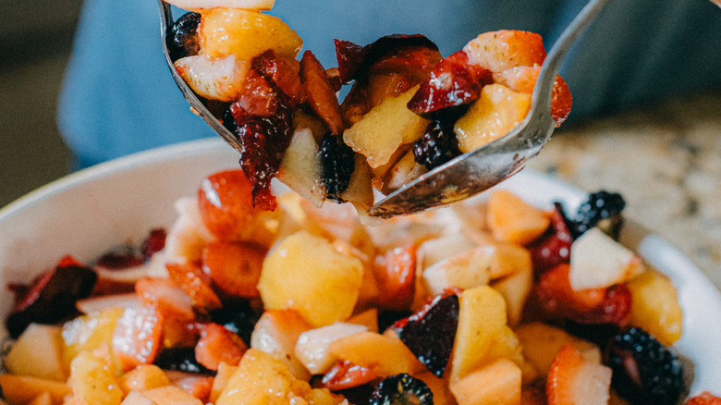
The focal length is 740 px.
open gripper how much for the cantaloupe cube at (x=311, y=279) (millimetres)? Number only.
26
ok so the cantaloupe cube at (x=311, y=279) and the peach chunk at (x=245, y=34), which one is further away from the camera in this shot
cantaloupe cube
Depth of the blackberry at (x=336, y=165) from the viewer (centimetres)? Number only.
20.2
